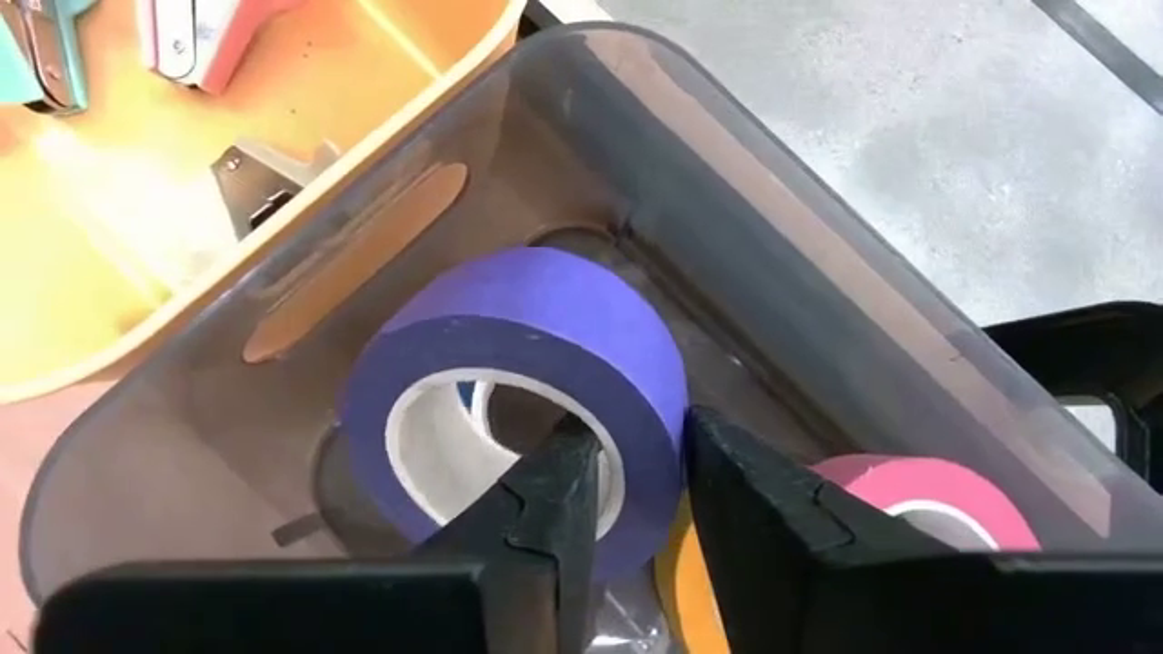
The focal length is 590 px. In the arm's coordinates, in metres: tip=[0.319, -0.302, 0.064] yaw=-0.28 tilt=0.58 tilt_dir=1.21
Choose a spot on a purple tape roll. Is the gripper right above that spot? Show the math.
Purple tape roll: at (529, 371)
Where the gripper would land: (651, 425)
Offset right in the picture ≈ -0.022 m
Offset up in the picture ≈ 0.007 m
Picture right, in the arm's axes = (cos(yaw), sin(yaw)) = (cos(-0.28), sin(-0.28)) = (0.961, -0.276)
Picture up, in the arm's axes = (-sin(yaw), cos(yaw)) = (0.276, 0.961)
Move = offset right × picture right + offset up × picture up = -0.022 × (0.961, -0.276) + 0.007 × (0.276, 0.961) = (-0.019, 0.013) m
Goal = tip + move = (0.319, -0.302) + (-0.019, 0.013) = (0.300, -0.289) m
Distance to move = √((-0.019)² + 0.013²) = 0.023 m
Lined up (within 0.02 m)? 0.023 ≥ 0.02, so no
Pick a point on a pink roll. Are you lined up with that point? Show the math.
Pink roll: at (927, 495)
Where the gripper would land: (651, 425)
Offset right in the picture ≈ 0.063 m
Offset up in the picture ≈ -0.013 m
Picture right, in the arm's axes = (cos(yaw), sin(yaw)) = (cos(-0.28), sin(-0.28)) = (0.961, -0.276)
Picture up, in the arm's axes = (-sin(yaw), cos(yaw)) = (0.276, 0.961)
Move = offset right × picture right + offset up × picture up = 0.063 × (0.961, -0.276) + (-0.013) × (0.276, 0.961) = (0.057, -0.030) m
Goal = tip + move = (0.319, -0.302) + (0.057, -0.030) = (0.376, -0.332) m
Distance to move = √(0.057² + (-0.030)²) = 0.064 m
Lined up (within 0.02 m)? 0.064 ≥ 0.02, so no
